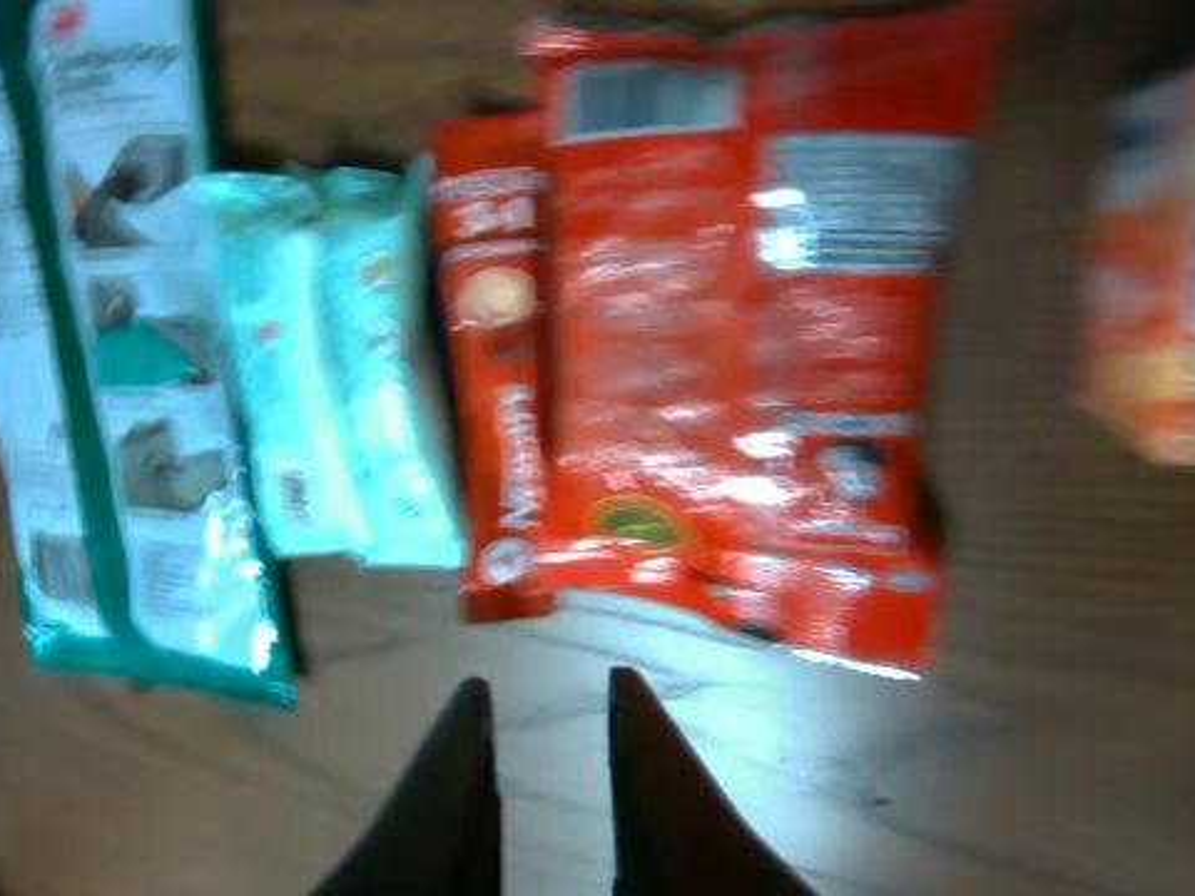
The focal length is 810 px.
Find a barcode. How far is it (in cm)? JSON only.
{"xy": [628, 98], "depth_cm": 19.6}
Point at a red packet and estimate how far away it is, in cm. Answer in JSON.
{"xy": [491, 182], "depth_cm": 22.6}
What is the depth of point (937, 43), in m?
0.181
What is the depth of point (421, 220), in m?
0.234
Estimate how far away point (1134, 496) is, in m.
0.203
